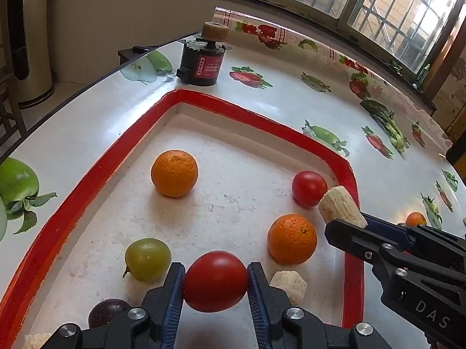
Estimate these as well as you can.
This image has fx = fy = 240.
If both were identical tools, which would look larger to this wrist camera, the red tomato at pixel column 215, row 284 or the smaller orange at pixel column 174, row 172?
the red tomato

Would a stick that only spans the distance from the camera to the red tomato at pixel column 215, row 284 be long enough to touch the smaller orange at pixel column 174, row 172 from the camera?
no

